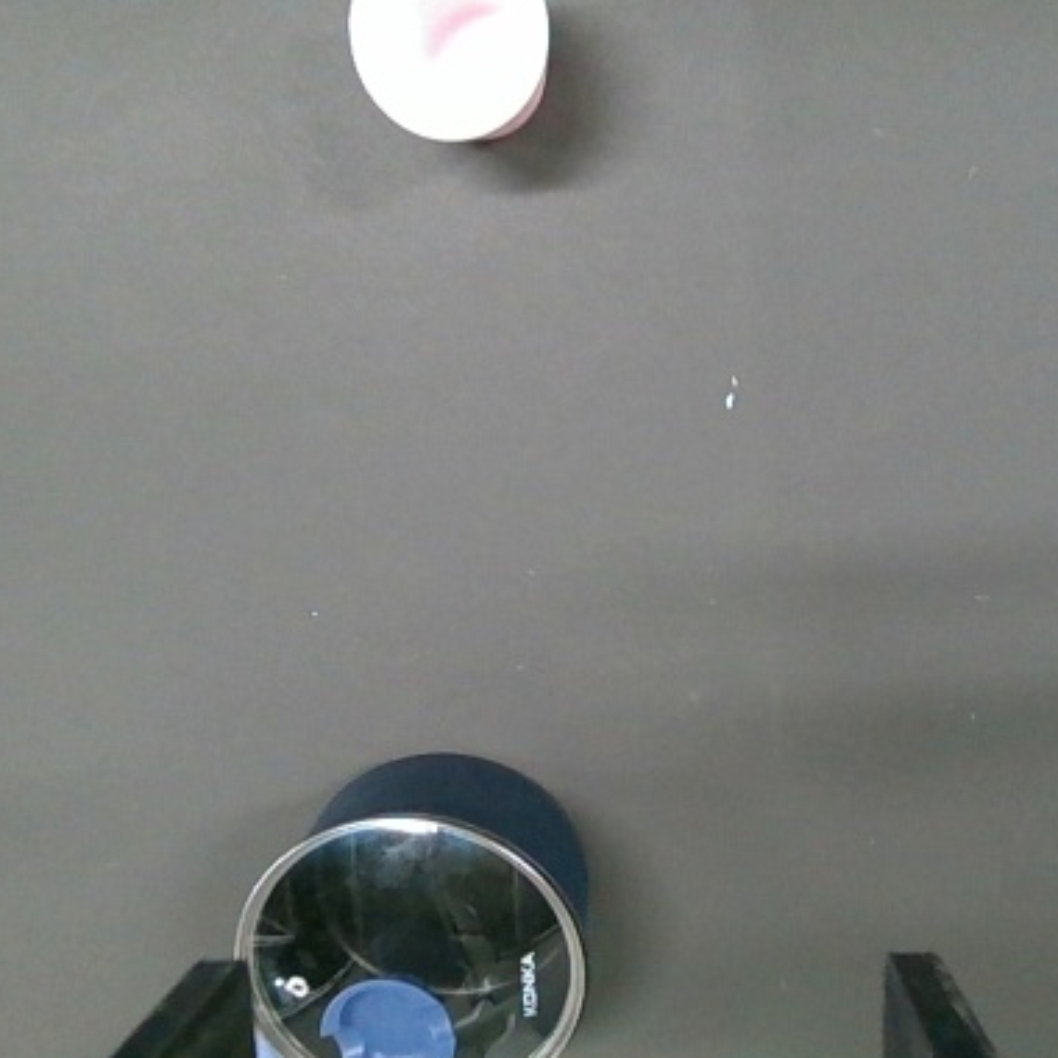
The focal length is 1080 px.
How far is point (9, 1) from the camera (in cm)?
47.7
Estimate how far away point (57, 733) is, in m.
0.583
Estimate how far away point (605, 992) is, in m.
0.622
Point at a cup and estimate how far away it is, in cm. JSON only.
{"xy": [449, 23], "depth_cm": 44.5}
